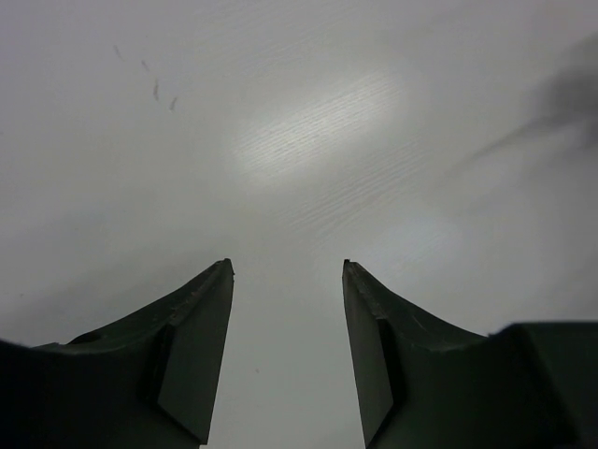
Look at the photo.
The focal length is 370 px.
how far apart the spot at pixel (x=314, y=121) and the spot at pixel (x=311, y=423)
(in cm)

30.5 centimetres

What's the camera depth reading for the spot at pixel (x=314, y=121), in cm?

34.7 centimetres

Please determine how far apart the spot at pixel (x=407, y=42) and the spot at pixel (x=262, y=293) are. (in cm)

28.9 centimetres

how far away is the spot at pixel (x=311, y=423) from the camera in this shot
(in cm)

37.7 centimetres

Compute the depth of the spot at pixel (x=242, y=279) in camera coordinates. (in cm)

34.3 centimetres

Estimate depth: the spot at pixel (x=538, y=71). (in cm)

41.5 centimetres

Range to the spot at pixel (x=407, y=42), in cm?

36.7 centimetres

